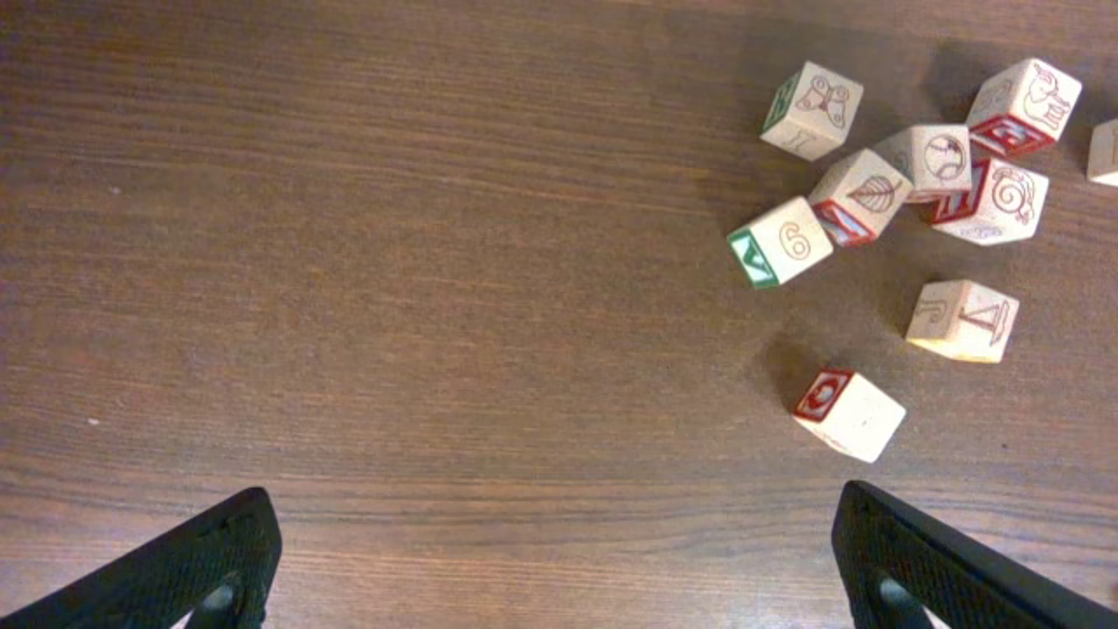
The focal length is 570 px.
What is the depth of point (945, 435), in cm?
29.1
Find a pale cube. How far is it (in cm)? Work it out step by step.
Pixel: (851, 416)
Edges: (828, 443), (871, 383)
Span in pixels = √((871 − 828)² + (443 − 383)²) = 74 px
Physical span ≈ 3.3 cm
Distance = focal length × physical span ÷ span in pixels = 570 × 3.3 ÷ 74 = 25.4 cm
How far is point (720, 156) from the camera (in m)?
0.286
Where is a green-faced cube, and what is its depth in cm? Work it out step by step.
Pixel: (781, 243)
Edges: (742, 267), (817, 223)
Span in pixels = √((817 − 742)² + (267 − 223)²) = 87 px
Physical span ≈ 3.9 cm
Distance = focal length × physical span ÷ span in pixels = 570 × 3.9 ÷ 87 = 25.6 cm
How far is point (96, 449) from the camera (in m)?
0.257
